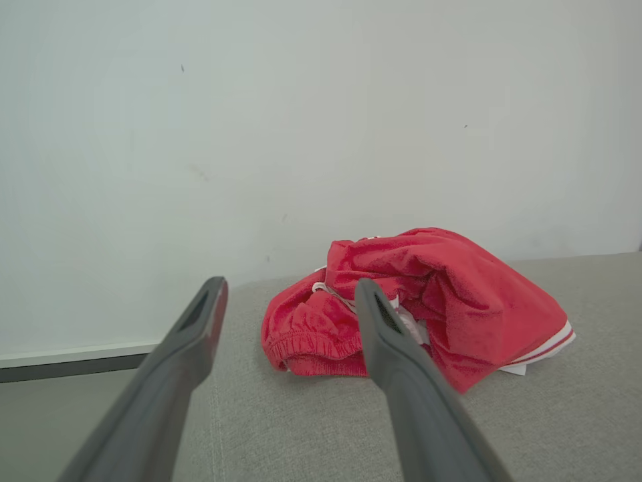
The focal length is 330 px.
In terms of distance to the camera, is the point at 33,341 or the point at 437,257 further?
the point at 33,341

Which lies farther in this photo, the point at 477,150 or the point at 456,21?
the point at 477,150

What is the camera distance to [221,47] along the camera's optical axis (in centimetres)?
51.1

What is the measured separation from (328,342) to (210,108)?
0.452 metres

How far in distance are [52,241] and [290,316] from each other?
1.699 feet

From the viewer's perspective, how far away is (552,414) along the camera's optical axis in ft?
0.790

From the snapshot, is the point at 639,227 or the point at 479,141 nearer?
the point at 479,141

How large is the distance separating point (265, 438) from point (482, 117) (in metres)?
0.721

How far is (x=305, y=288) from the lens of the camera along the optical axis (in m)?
0.318

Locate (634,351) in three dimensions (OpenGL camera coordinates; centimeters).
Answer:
(29.9, -10.4, -31.0)

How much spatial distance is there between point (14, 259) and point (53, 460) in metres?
0.353

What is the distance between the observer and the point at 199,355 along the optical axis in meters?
0.079

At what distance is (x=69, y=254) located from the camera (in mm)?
544

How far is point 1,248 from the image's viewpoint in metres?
0.501

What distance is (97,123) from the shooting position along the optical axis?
19.29 inches

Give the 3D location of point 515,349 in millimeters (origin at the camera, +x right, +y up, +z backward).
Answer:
(147, -82, -249)

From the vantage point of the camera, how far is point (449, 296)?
24.3 centimetres

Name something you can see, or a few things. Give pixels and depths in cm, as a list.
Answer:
- seat (604, 402): 25.3 cm
